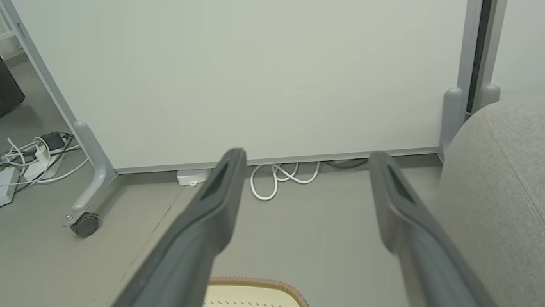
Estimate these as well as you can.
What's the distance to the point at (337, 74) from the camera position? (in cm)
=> Depth: 67.8 centimetres.
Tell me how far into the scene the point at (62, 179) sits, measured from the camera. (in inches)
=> It's roughly 44.8 inches from the lens.
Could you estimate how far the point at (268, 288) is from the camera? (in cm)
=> Maybe 46.3 centimetres.
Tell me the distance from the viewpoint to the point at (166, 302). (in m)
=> Roughly 0.064 metres from the viewpoint.
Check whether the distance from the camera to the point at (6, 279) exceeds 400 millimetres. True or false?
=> true
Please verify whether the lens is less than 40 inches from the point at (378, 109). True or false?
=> true
